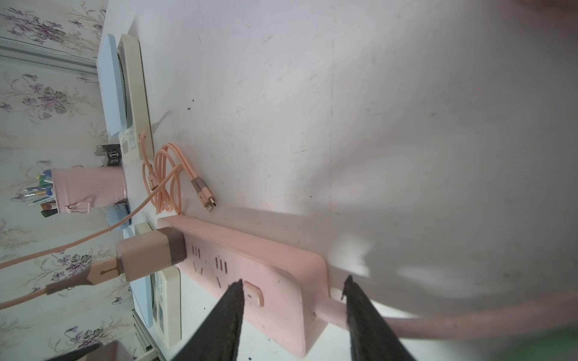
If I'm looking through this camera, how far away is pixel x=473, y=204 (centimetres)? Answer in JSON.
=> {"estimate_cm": 7.2}
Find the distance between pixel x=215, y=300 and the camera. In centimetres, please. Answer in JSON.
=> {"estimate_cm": 22.6}
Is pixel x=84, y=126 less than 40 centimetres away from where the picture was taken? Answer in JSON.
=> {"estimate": false}
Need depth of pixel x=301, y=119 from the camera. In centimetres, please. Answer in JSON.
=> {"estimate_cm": 11.7}
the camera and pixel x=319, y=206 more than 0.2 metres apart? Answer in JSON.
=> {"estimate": false}
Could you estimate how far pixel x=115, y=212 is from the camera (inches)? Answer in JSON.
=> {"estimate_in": 19.0}
